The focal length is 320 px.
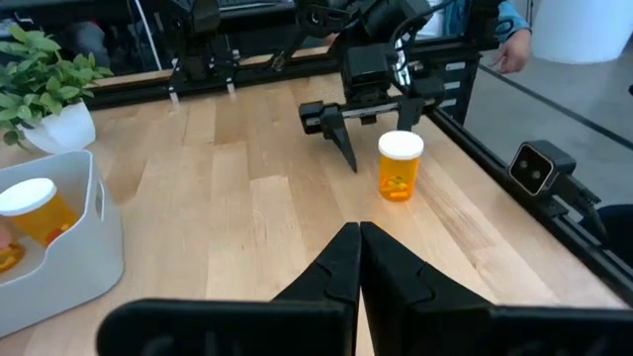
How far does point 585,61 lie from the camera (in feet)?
8.41

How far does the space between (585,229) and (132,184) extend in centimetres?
50.6

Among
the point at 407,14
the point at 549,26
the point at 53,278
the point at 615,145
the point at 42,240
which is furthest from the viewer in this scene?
the point at 549,26

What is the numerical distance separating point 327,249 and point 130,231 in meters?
0.33

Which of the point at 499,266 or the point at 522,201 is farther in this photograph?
the point at 522,201

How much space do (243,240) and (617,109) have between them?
2.64 metres

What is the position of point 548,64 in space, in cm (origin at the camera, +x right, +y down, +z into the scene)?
(189.8, -96.9, 262.8)

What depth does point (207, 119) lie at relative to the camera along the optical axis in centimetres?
53.4

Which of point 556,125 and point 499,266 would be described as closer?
point 499,266

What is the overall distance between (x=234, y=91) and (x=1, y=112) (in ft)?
1.09

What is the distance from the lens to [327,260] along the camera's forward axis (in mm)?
75

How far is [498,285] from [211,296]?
24.6cm

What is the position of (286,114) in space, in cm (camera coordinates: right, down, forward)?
(-5.5, -11.1, 53.1)

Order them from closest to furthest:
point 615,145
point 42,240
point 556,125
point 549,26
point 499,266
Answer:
point 499,266 < point 42,240 < point 615,145 < point 556,125 < point 549,26

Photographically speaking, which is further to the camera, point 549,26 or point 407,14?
point 549,26

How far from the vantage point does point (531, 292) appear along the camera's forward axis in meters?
0.26

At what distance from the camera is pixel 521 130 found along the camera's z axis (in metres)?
1.89

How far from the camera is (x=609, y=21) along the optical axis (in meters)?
2.38

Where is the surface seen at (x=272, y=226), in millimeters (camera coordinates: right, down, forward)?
(-49, 48, 336)

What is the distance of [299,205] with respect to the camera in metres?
0.36

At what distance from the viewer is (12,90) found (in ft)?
1.28

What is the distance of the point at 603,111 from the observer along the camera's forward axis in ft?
6.55

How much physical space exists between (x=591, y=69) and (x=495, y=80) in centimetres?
81.2
